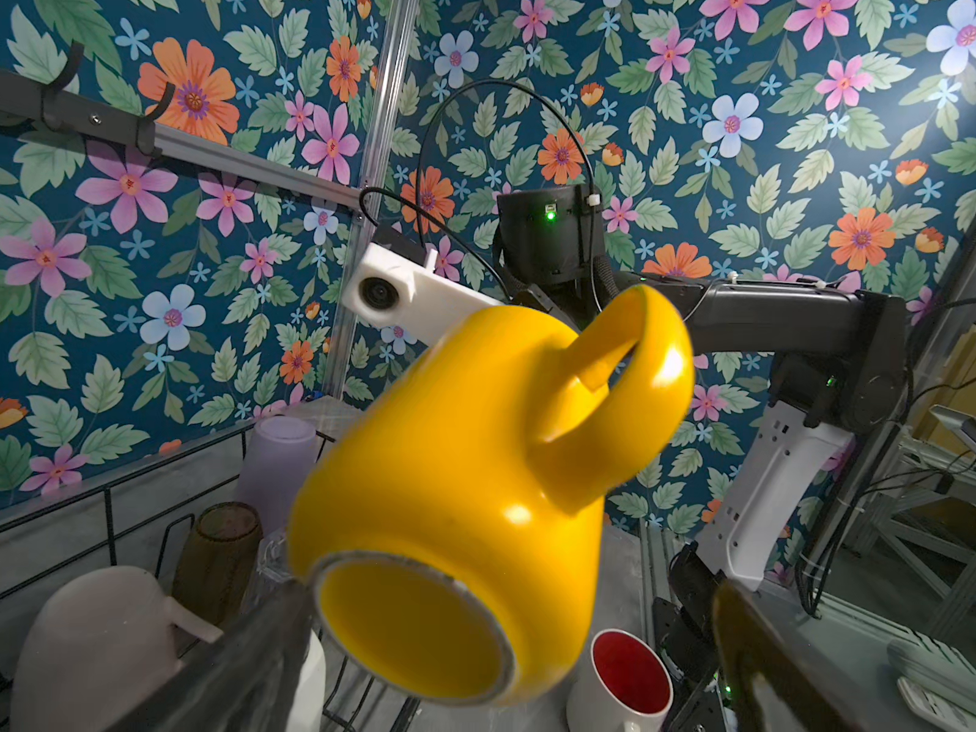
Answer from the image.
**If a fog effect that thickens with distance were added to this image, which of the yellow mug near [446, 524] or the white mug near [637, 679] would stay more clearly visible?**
The yellow mug

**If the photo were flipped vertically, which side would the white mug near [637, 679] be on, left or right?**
Right

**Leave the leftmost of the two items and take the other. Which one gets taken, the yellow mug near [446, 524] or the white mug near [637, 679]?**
The white mug

